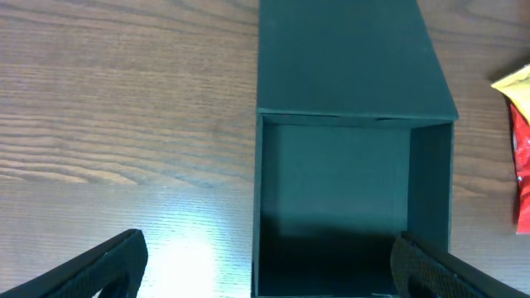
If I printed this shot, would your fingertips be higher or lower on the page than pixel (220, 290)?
higher
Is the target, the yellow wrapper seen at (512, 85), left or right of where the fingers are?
right
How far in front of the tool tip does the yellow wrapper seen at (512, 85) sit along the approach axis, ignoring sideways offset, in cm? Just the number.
24.7
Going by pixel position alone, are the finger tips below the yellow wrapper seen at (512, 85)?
yes
